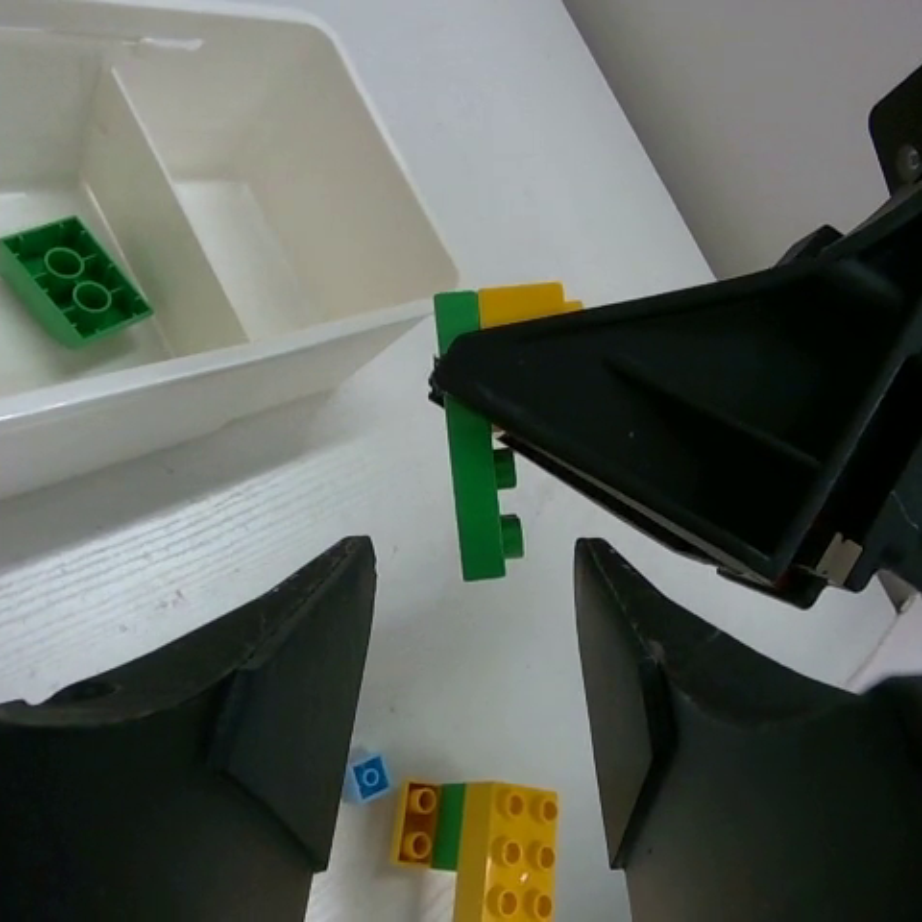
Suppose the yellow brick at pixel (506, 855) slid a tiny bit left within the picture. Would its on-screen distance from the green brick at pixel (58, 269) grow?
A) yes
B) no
B)

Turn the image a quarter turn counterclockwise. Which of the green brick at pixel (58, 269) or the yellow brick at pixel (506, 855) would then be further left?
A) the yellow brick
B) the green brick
B)

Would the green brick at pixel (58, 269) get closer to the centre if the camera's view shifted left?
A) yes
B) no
A)

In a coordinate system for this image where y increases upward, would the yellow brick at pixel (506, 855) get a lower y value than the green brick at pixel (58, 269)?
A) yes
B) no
A)

